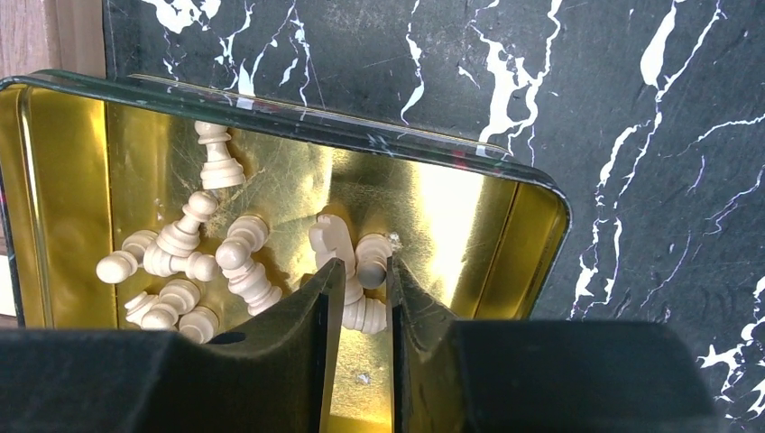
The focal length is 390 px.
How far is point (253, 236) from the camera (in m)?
0.162
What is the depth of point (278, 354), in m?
0.061
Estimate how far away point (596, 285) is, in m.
0.184
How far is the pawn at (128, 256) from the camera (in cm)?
15.2
